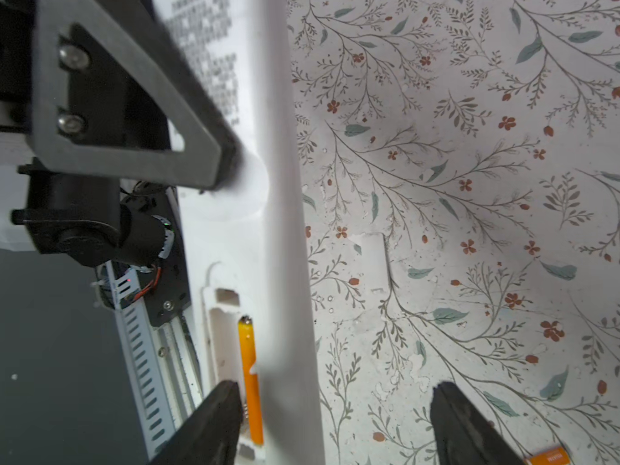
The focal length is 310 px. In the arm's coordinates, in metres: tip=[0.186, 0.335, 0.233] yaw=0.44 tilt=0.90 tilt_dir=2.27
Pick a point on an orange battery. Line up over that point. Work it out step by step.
Orange battery: pixel (245, 326)
Spot straight below the gripper: (405, 370)
Gap right in the picture ≈ -0.029 m
Gap up in the picture ≈ 0.020 m
Picture right, in the arm's axes = (cos(yaw), sin(yaw)) = (cos(0.44), sin(0.44)) = (0.905, 0.426)
Picture up, in the arm's axes = (-sin(yaw), cos(yaw)) = (-0.426, 0.905)
Move = gap right × picture right + gap up × picture up = -0.029 × (0.905, 0.426) + 0.020 × (-0.426, 0.905) = (-0.035, 0.006) m
New position = tip + move = (0.186, 0.335) + (-0.035, 0.006) = (0.151, 0.341) m
Length of the move = √((-0.035)² + 0.006²) = 0.036 m
Lined up to begin with (within 0.02 m)? 0.036 ≥ 0.02, so no
